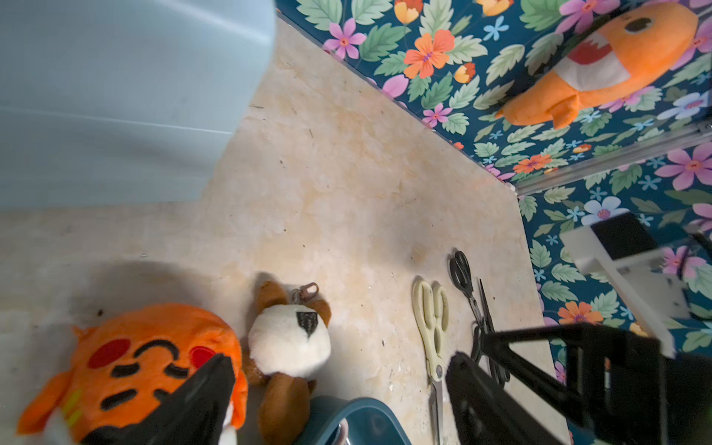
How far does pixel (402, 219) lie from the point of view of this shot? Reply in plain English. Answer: From the lens, pixel (402, 219) is about 38.1 centimetres away.
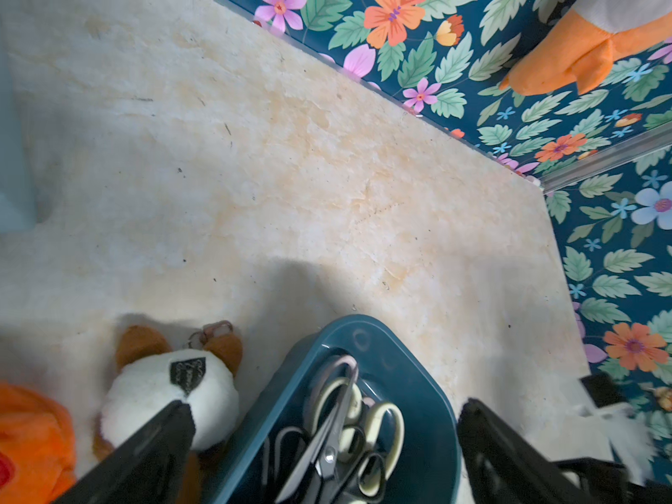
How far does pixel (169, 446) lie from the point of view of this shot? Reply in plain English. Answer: From the lens, pixel (169, 446) is about 6.7 centimetres away.
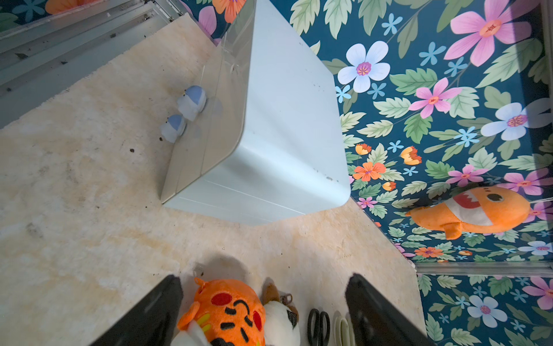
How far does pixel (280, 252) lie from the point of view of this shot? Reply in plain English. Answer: From the lens, pixel (280, 252) is about 32.9 centimetres away.
